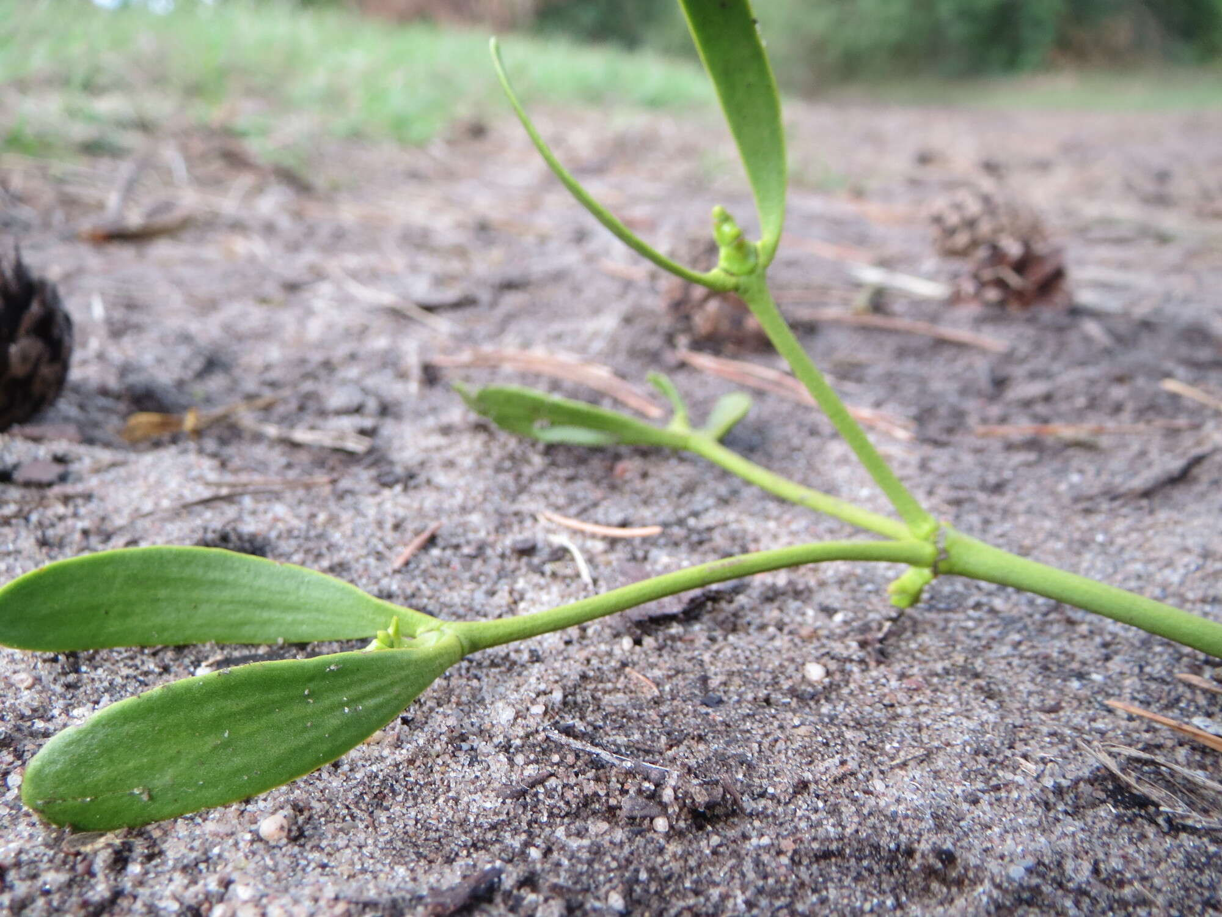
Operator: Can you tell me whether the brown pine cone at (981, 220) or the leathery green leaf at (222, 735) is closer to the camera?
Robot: leathery green leaf
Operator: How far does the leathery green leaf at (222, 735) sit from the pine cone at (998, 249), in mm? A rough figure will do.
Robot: 214
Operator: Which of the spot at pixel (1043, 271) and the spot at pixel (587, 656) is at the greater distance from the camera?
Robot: spot at pixel (1043, 271)
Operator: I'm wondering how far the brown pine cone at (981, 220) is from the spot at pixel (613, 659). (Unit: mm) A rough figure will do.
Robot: 187
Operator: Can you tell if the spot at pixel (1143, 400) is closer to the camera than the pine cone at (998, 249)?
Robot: Yes
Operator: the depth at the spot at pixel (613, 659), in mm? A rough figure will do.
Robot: 157
